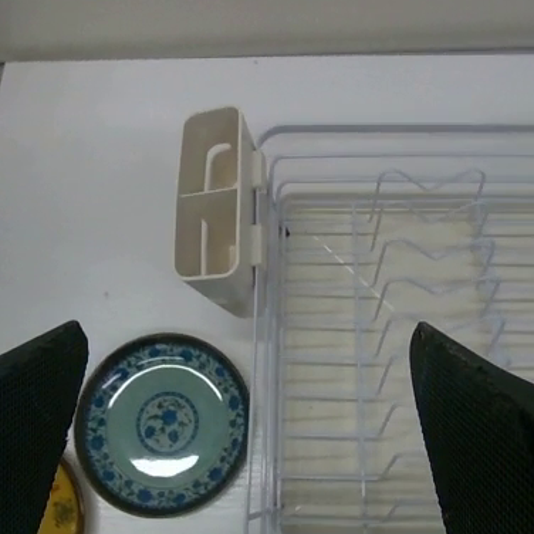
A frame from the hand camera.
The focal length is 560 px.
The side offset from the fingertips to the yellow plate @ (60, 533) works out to 16cm to the left.
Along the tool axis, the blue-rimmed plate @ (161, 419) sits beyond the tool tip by 12cm.
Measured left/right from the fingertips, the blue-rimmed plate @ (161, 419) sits 9cm to the left.
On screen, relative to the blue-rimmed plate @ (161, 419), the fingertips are higher.
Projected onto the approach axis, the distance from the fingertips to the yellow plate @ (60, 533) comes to 3cm.
